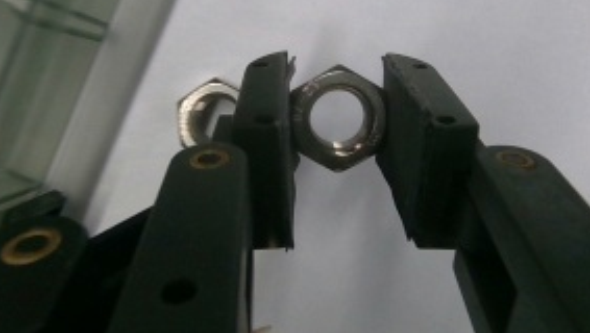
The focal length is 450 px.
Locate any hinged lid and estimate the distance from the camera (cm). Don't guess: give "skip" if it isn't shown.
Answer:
skip
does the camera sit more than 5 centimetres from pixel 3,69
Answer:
Yes.
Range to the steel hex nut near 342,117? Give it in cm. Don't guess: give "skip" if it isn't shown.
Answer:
12.5
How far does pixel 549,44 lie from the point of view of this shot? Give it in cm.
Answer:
13.0
